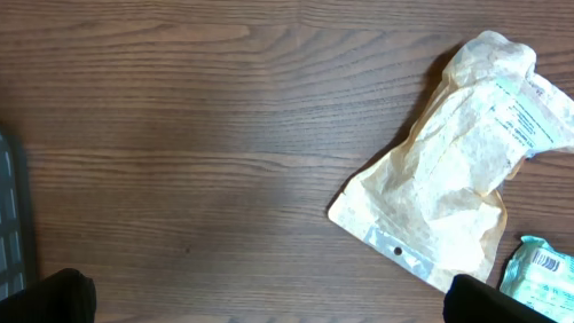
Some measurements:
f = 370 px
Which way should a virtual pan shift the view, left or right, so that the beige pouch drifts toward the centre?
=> right
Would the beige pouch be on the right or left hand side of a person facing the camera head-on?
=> left
